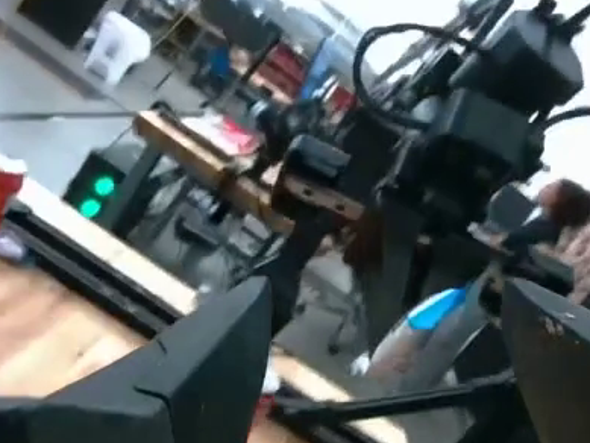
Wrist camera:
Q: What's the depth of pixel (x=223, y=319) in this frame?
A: 0.08 metres
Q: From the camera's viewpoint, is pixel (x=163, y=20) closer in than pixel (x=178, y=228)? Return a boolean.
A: False
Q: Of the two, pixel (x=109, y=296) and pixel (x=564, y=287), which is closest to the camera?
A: Pixel (x=564, y=287)
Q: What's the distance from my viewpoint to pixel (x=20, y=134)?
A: 3.06 metres
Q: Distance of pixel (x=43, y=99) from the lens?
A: 3.70 metres
